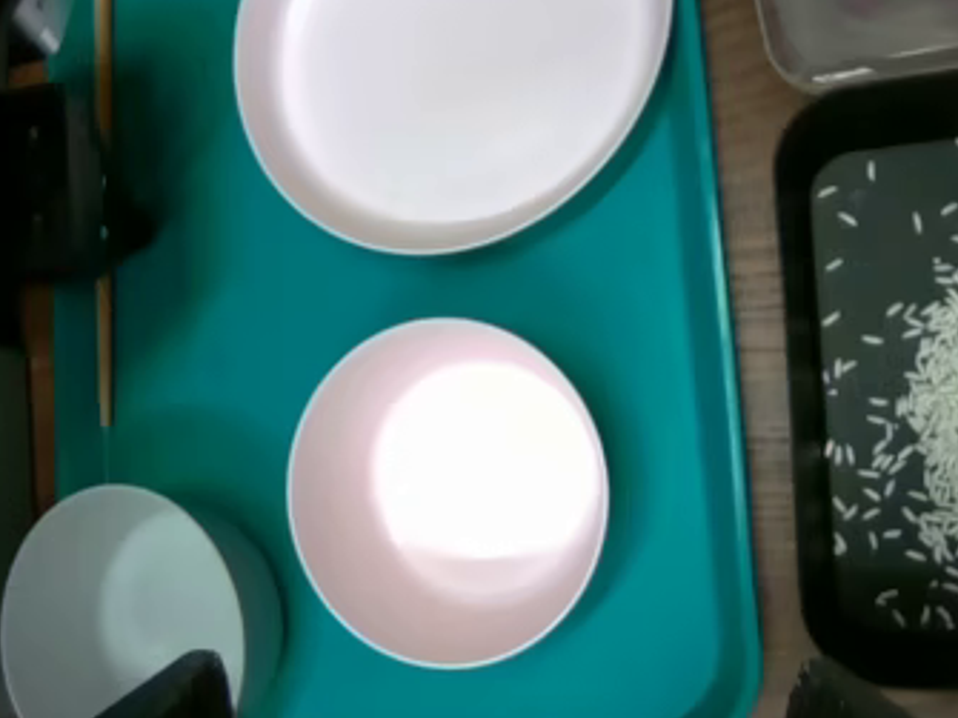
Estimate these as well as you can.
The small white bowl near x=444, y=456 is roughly 116 mm across.
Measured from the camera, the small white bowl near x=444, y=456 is 357 mm away.
